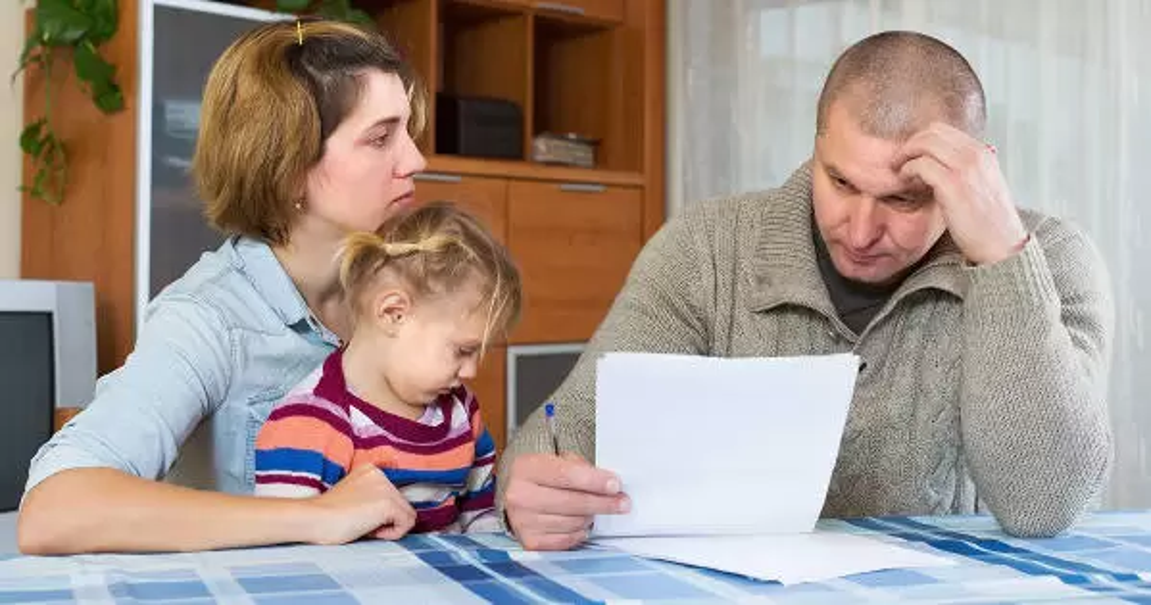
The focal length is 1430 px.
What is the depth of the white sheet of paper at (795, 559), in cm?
130.2
